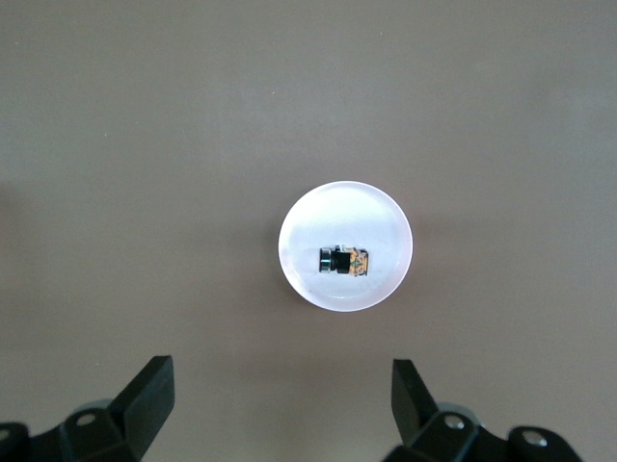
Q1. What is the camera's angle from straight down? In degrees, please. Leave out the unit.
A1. 9

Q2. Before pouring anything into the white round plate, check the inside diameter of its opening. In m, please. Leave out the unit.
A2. 0.171

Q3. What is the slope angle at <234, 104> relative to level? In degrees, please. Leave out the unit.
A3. 0

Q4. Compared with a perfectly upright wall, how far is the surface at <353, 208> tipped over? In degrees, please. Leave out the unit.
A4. 87

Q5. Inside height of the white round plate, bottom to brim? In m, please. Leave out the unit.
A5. 0.010

